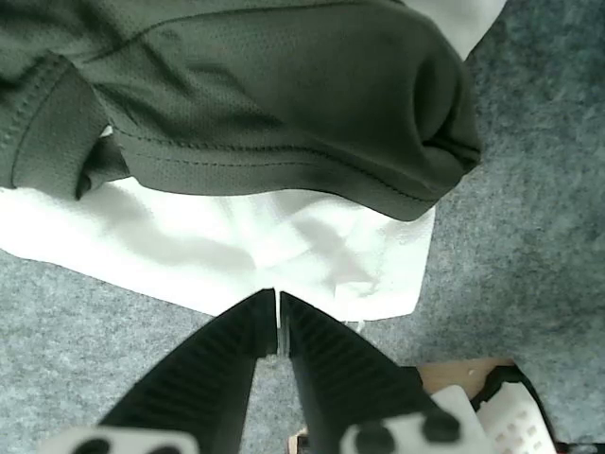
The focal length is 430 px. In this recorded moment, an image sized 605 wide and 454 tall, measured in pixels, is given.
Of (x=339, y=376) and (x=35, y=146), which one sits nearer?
(x=339, y=376)

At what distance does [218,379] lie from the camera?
0.09 m

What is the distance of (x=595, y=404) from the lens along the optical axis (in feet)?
0.73

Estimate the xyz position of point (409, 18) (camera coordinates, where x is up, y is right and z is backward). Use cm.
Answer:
(5.4, 2.8, -11.0)

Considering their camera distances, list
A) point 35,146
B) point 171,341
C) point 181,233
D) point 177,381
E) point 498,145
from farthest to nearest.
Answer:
point 171,341
point 498,145
point 181,233
point 35,146
point 177,381

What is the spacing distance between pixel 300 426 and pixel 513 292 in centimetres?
12.9

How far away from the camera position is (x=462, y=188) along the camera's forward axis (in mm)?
180

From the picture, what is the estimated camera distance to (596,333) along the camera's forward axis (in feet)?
0.68

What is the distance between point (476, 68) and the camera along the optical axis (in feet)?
0.53

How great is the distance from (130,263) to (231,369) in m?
0.06

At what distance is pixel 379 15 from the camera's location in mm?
110

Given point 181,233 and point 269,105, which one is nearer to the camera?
point 269,105

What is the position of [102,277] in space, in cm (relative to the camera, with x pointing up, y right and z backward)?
(-1.7, -6.7, -14.5)

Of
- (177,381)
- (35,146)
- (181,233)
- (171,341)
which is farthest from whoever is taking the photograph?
(171,341)

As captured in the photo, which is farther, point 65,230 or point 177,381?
point 65,230

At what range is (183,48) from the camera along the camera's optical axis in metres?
0.12

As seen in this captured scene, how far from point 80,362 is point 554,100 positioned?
9.57 inches

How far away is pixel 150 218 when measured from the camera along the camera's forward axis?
0.485ft

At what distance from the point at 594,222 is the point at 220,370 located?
17.4cm

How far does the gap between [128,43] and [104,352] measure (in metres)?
0.15

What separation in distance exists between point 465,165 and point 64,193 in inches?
5.10

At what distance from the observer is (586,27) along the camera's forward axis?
0.515ft

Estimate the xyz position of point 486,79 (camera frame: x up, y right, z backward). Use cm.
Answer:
(5.7, 7.1, -16.4)
